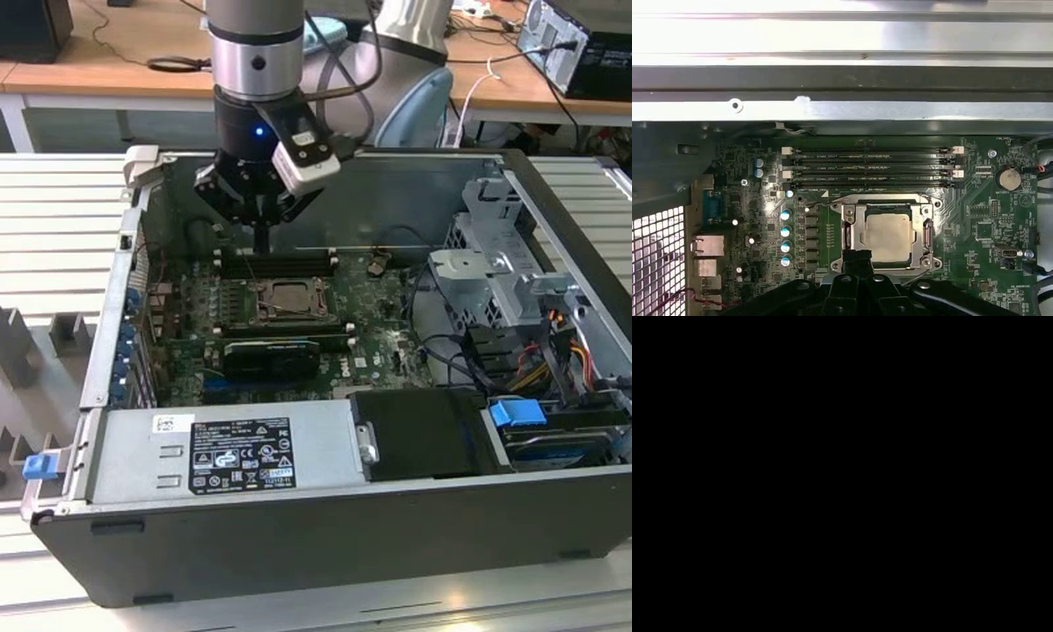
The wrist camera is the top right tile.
Measured from the camera, the grey metal cpu cover at (885, 209) is 0.234 meters away.
In this photo, of the spot at (1040, 86) and the spot at (1003, 43), the more distant one is the spot at (1003, 43).
The camera is separated from the spot at (895, 168) by 0.238 meters.
